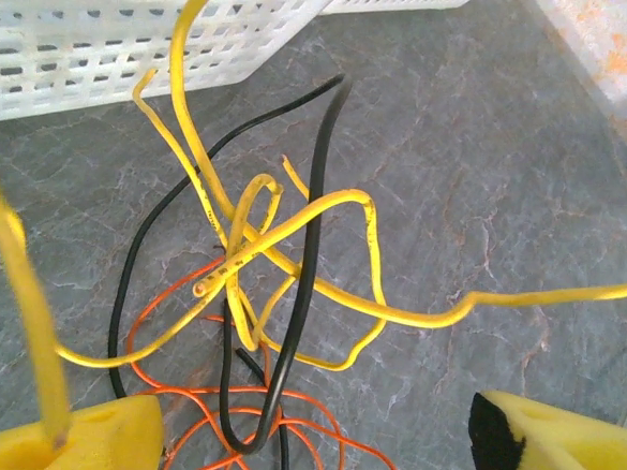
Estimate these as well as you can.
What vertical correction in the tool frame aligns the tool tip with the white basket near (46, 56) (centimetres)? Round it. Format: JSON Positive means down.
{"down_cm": -7}
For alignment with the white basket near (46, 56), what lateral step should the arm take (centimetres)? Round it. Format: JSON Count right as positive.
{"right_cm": -9}
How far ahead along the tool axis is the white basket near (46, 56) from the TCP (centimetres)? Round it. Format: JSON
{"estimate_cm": 8}
